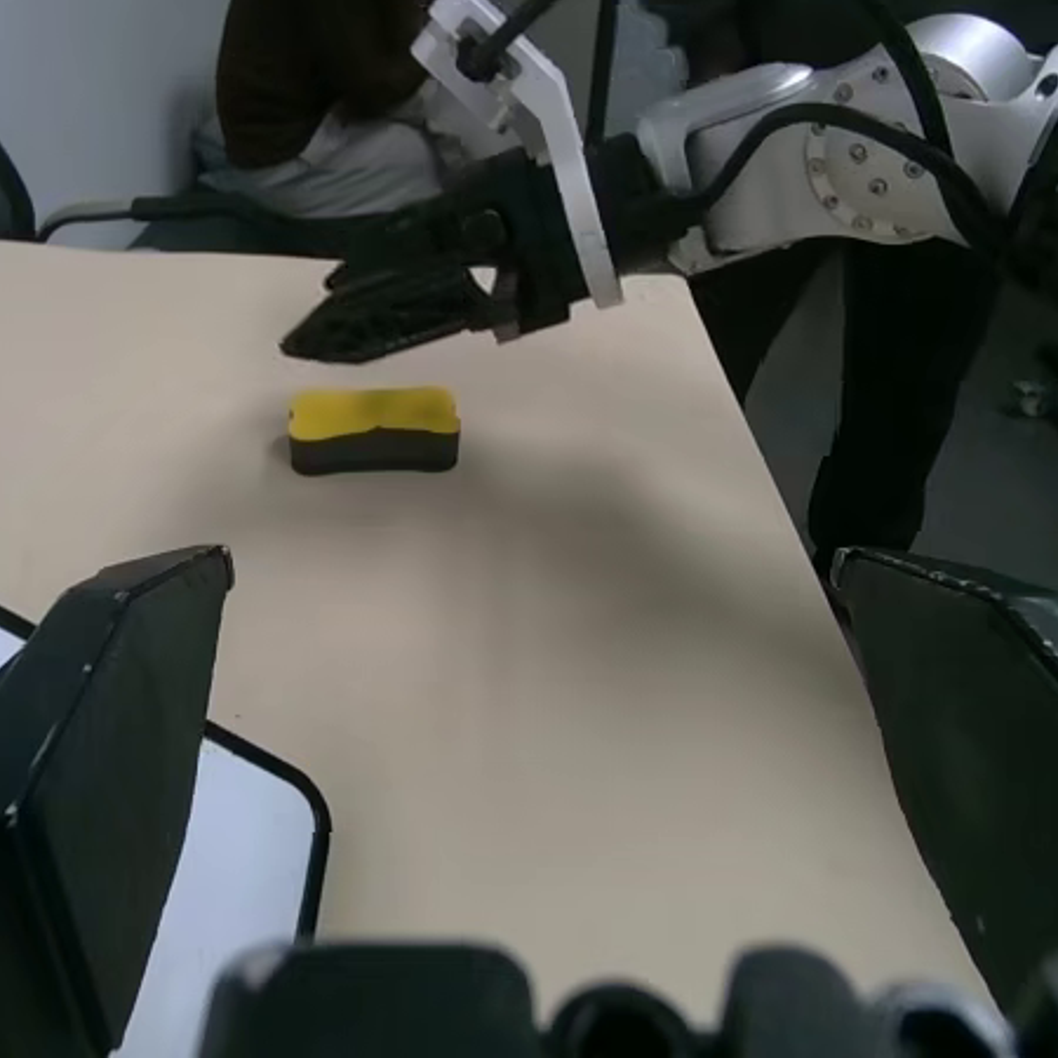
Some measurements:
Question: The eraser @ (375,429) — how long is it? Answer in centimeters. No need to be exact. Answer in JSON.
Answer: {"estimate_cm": 8}

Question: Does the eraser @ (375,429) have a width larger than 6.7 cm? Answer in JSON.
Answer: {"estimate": false}

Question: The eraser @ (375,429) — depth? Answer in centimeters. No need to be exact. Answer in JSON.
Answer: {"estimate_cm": 41}

